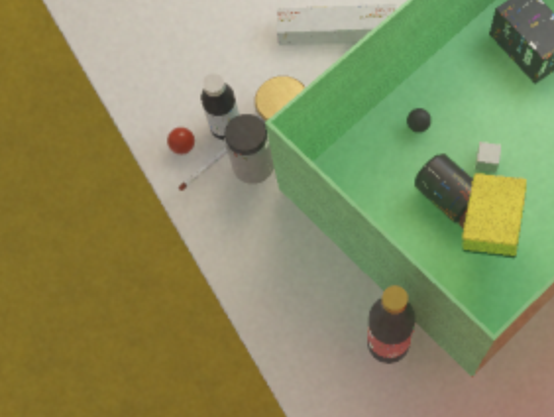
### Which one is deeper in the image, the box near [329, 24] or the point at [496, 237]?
The box near [329, 24]

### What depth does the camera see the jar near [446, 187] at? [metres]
1.30 metres

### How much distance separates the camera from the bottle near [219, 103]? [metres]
1.34 metres

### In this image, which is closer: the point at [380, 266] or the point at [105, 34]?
The point at [380, 266]

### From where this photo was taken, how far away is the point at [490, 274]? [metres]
1.32 metres

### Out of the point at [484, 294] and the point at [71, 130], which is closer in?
The point at [484, 294]

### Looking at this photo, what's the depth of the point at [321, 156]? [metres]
1.41 metres

